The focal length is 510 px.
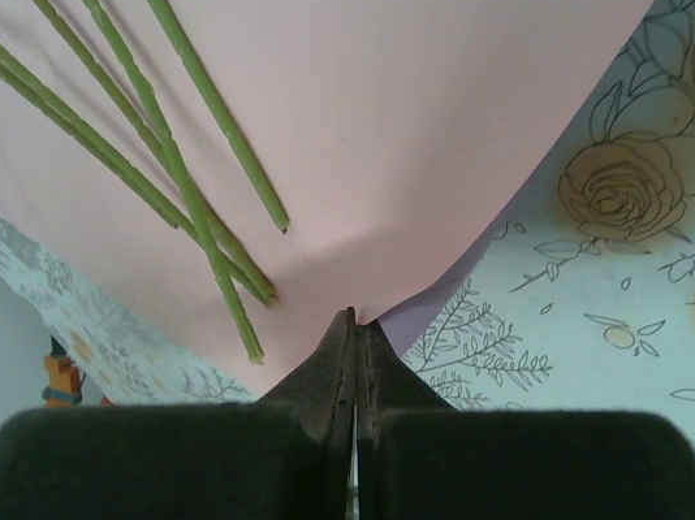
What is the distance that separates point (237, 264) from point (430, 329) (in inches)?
3.93

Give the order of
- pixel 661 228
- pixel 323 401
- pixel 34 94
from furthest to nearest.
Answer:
pixel 34 94, pixel 661 228, pixel 323 401

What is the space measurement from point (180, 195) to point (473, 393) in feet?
0.514

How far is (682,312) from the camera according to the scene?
12.1 cm

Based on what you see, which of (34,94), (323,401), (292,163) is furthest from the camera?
(34,94)

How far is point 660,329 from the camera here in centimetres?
12.8

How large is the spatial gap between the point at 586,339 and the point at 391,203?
0.230 ft

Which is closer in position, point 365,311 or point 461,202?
point 461,202

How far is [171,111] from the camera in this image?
0.669 feet

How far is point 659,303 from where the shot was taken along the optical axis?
4.87 inches

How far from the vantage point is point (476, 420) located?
0.034m

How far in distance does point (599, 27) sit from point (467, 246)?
0.226 ft

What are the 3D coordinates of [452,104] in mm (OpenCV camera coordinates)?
(26, -39, 128)

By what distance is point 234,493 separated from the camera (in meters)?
0.031

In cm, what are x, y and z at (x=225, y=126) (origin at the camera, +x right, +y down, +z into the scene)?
(-4.3, -4.8, 18.5)

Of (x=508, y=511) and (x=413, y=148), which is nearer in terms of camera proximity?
(x=508, y=511)

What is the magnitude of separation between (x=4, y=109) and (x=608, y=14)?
0.334 metres

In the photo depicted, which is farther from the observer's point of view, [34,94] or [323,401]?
[34,94]

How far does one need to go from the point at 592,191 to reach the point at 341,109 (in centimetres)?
7.4

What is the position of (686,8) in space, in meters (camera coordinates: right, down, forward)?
(0.061, -0.045, 0.089)

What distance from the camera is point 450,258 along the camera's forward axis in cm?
15.8

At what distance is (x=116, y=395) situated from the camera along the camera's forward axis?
0.610m

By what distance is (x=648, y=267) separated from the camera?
0.394 ft
